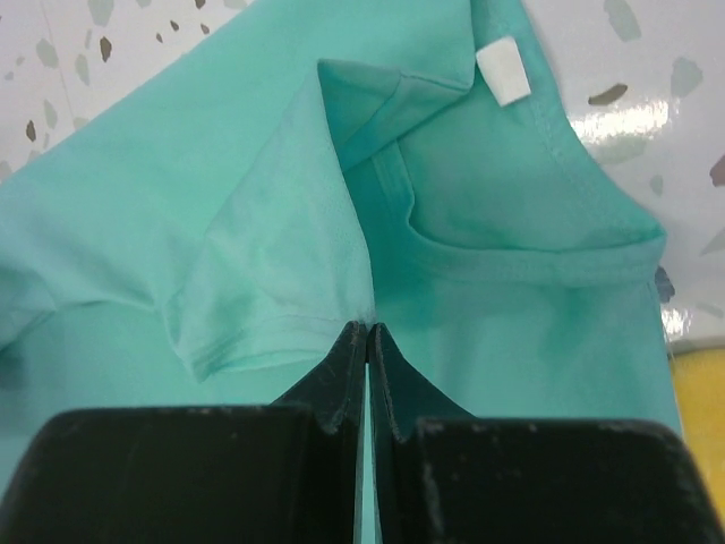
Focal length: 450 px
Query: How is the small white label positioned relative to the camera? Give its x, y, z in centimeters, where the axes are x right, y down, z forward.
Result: (5.1, -8.8, 17.6)
